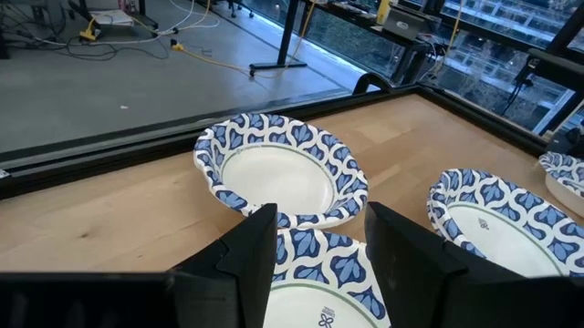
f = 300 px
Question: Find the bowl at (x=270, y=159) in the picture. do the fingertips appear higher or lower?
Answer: lower

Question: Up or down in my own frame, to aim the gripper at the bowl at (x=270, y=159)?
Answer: down

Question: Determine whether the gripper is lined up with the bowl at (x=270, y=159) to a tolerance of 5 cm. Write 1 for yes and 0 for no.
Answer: 0

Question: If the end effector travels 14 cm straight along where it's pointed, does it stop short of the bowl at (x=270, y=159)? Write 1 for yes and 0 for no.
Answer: 1

